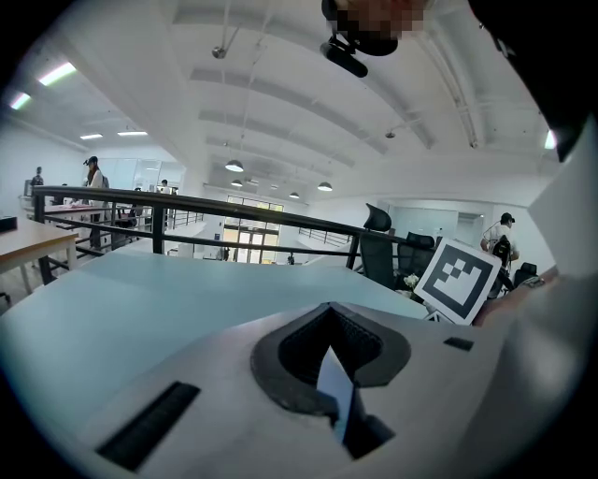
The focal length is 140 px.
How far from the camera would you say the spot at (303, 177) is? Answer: 272.8 inches
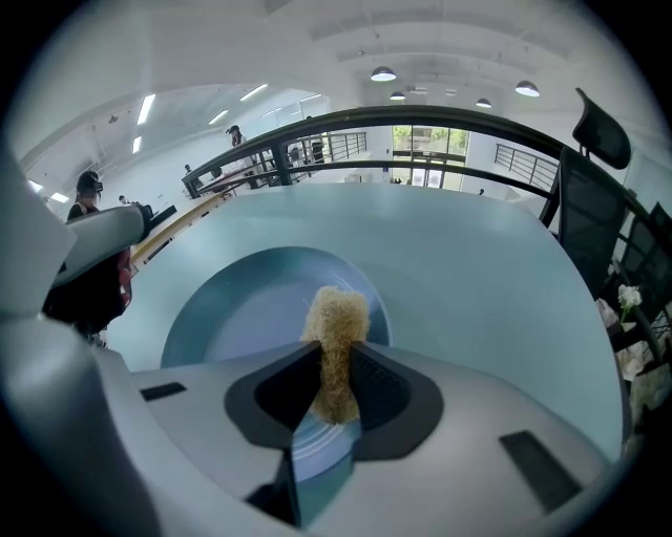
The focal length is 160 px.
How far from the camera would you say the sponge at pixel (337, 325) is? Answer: 3.9 inches
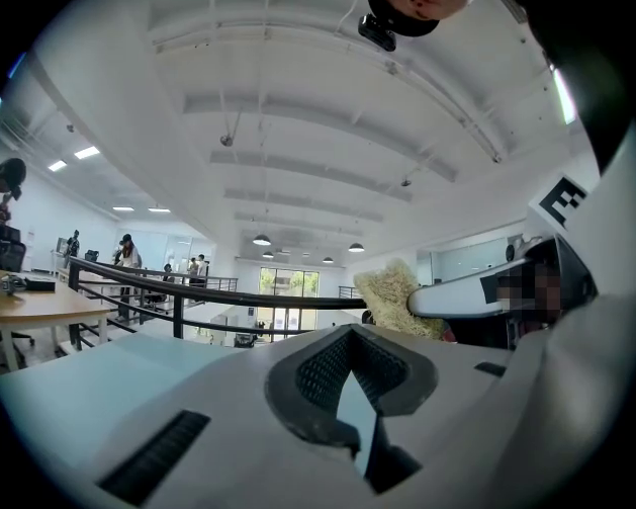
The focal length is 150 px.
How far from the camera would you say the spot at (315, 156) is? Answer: 119.2 inches
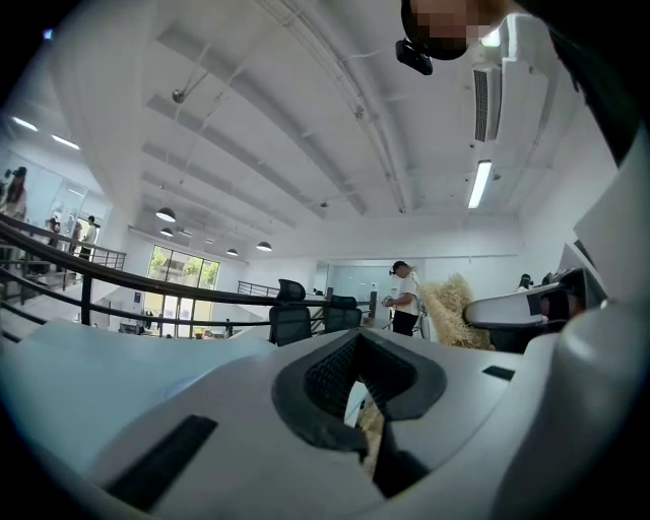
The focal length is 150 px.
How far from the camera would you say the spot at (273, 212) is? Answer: 213.1 inches
